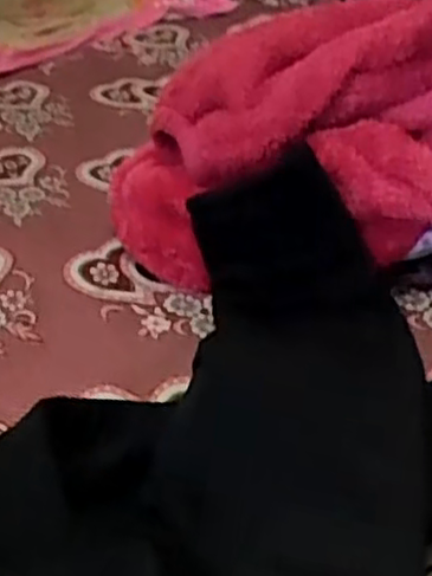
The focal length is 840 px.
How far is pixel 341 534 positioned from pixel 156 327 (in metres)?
0.334

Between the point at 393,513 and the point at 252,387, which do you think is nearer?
the point at 393,513

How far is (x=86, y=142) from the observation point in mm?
1294

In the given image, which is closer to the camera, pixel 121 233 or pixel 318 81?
pixel 318 81

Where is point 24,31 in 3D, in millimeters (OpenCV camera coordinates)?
(-342, -452, 1556)

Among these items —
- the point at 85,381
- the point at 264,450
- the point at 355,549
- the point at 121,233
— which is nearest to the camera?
the point at 355,549

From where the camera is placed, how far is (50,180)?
1144 mm

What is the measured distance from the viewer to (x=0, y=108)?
1.344 m

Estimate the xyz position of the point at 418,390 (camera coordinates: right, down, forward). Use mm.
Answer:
(169, 87, 692)

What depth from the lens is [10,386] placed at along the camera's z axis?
79.3 centimetres

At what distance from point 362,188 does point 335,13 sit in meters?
0.196

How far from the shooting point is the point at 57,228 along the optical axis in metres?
1.042

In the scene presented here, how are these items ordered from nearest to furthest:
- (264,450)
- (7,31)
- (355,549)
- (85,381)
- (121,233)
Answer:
(355,549) → (264,450) → (85,381) → (121,233) → (7,31)

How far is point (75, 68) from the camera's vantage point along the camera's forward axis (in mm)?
1475

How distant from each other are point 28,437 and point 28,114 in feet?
2.683

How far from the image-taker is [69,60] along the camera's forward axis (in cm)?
149.9

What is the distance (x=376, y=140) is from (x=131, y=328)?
301mm

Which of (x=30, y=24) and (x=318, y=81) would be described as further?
(x=30, y=24)

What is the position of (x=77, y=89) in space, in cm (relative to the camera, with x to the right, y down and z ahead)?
(-22.4, -31.8, 140.5)

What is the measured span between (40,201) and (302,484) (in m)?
0.618

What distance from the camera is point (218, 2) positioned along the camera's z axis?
65.19 inches

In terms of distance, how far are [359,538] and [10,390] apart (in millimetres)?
371

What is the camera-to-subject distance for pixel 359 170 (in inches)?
31.22
